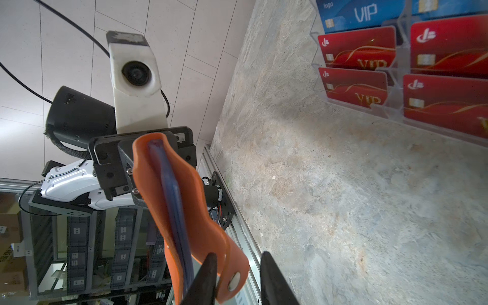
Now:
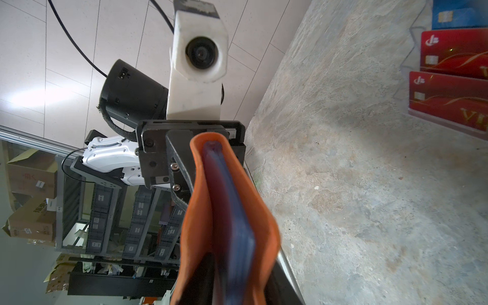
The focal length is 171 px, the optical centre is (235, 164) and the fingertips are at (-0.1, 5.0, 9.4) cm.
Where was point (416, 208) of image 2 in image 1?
[341, 178]
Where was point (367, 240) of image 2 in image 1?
[313, 214]
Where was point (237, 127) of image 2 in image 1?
[185, 131]
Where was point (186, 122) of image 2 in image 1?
[136, 133]
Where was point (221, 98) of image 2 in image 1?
[167, 108]
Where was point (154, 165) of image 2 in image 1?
[111, 176]
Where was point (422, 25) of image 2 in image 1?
[316, 30]
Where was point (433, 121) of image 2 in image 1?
[343, 105]
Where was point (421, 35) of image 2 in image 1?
[318, 39]
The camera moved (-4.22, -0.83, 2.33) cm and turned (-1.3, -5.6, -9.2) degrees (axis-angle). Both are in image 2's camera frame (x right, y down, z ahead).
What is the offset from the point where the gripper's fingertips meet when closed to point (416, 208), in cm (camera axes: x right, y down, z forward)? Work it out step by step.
Match in image 1: (341, 178)
Lens distortion: small
Corrected for the turn = (341, 178) rotated by (1.3, 5.6, 9.2) degrees = (362, 194)
Shift in x = 362 - 416 = -54 px
Pixels from centre = 362 - 235 = 127 px
Depth = (focal length * move right - pixels from centre * move ahead) / shift = (171 * (-4.22) - 127 * 2.33) / (-54) = (-721.62 - 295.91) / (-54) = -1017.53 / (-54) = 18.8 cm
Right of the camera ≈ 20.0 cm
Down from the camera ≈ 4.5 cm
Offset = (right, down, depth) - fingertips = (20.0, 4.5, 18.8) - (-0.1, 5.0, 9.4) = (20.1, -0.5, 9.4) cm
Is that point where the fingertips would close? no
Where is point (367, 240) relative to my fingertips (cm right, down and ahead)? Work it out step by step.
Match in image 1: (313, 214)
Lens distortion: small
Corrected for the turn = (313, 214) rotated by (1.3, 5.6, 9.2) degrees = (324, 226)
Shift in x = 324 - 367 = -43 px
Pixels from centre = 324 - 235 = 89 px
Depth = (focal length * move right - pixels from centre * move ahead) / shift = (171 * (-4.22) - 89 * 2.33) / (-43) = (-721.62 - 207.37) / (-43) = -928.99 / (-43) = 21.6 cm
Right of the camera ≈ 16.7 cm
Down from the camera ≈ 9.0 cm
Offset = (right, down, depth) - fingertips = (16.7, 9.0, 21.6) - (-0.1, 5.0, 9.4) = (16.8, 4.0, 12.2) cm
Is that point where the fingertips would close? no
